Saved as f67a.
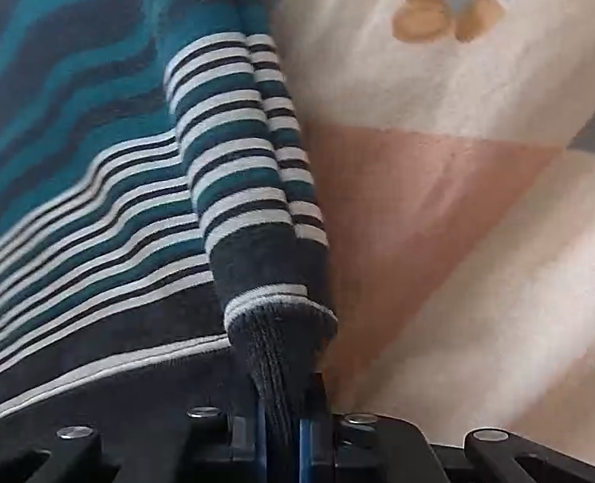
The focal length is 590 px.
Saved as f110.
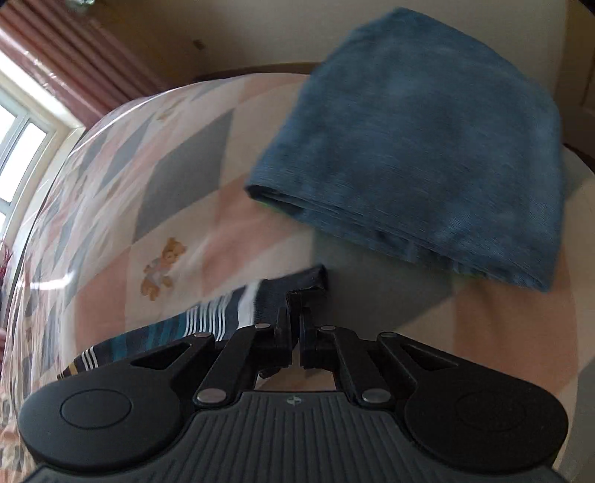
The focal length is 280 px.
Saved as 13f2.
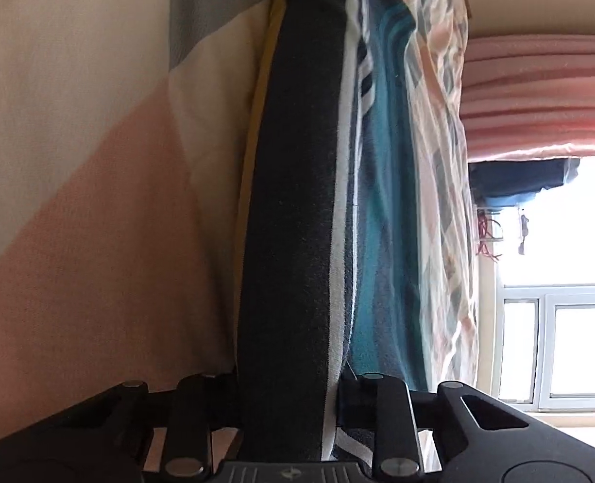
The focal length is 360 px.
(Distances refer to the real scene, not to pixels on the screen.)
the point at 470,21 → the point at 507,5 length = 25 centimeters
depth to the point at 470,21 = 153 centimeters
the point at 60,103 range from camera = 8 centimeters
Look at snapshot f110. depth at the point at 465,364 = 7 centimeters
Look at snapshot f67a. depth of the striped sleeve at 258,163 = 15 centimeters
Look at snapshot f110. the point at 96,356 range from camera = 28 centimeters
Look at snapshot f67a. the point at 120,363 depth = 22 centimeters
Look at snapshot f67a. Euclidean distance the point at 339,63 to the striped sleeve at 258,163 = 7 centimeters
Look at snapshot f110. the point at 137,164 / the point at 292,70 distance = 141 centimeters
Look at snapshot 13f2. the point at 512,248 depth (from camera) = 185 centimeters
